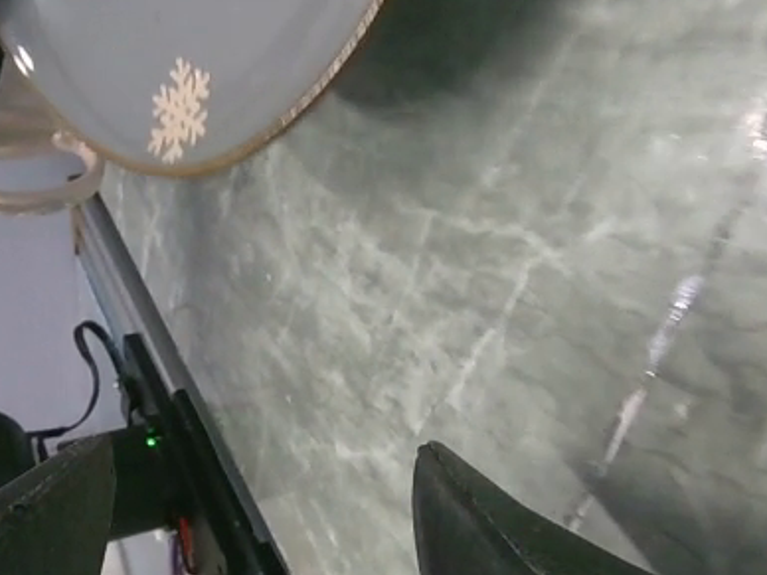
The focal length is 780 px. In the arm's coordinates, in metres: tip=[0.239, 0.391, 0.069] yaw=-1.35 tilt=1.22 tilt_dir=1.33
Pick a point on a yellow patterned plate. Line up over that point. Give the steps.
Yellow patterned plate: at (180, 20)
Spot straight below the gripper: (497, 406)
Offset right in the picture: about -0.072 m
Offset up in the picture: about 0.075 m
Picture right, in the arm's axes = (cos(yaw), sin(yaw)) = (cos(-1.35), sin(-1.35)) = (0.219, -0.976)
Picture up, in the arm's axes = (-sin(yaw), cos(yaw)) = (0.976, 0.219)
Move = offset right * picture right + offset up * picture up = -0.072 * (0.219, -0.976) + 0.075 * (0.976, 0.219) = (0.057, 0.087) m
Goal = tip + move = (0.239, 0.391) + (0.057, 0.087) = (0.296, 0.478) m
Distance to move = sqrt(0.057^2 + 0.087^2) = 0.104 m
Lined up already (within 0.02 m)? 0.104 >= 0.02, so no
